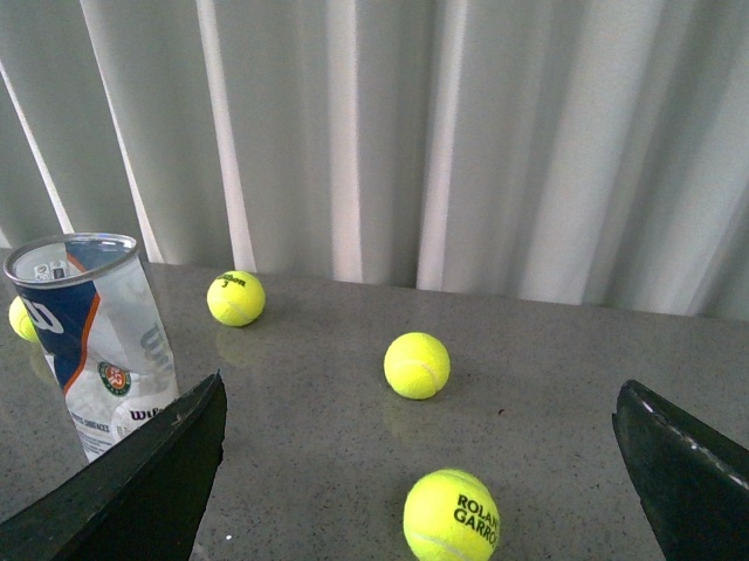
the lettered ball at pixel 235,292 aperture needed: 68 mm.
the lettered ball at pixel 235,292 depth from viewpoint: 555 mm.
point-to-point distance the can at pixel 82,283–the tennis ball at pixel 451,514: 259 mm.
